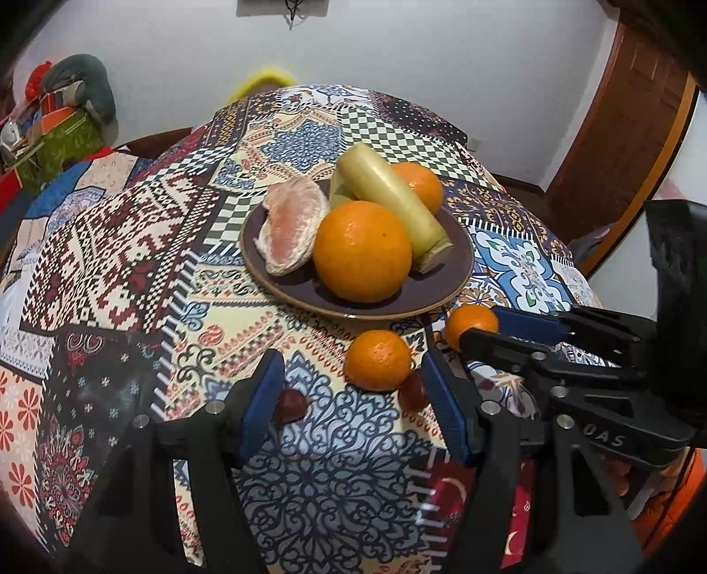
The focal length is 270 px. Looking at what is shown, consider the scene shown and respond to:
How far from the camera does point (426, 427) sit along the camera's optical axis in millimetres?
135

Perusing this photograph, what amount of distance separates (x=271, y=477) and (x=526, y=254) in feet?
1.09

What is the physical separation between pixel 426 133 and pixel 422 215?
0.42 m

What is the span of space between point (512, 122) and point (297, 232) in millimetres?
1897

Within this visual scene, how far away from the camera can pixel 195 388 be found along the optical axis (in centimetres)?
12.6

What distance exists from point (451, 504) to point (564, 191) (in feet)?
7.57

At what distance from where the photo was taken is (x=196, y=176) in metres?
0.26

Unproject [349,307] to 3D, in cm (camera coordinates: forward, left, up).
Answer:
(16.5, 0.3, -1.4)

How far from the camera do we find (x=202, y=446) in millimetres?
54

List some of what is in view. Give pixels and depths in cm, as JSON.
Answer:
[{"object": "peeled pomelo chunk", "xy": [294, 230], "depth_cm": 17.3}, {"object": "plate", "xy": [446, 283], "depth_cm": 18.9}]

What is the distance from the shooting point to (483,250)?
247mm

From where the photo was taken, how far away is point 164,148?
60.0 cm

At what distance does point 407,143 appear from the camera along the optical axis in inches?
15.69

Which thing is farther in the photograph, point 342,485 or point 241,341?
point 241,341

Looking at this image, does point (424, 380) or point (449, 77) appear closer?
point (424, 380)

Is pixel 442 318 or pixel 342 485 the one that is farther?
pixel 442 318

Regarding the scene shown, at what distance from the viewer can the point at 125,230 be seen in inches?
7.10

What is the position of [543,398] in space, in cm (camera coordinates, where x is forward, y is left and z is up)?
(8.3, -7.6, -4.6)
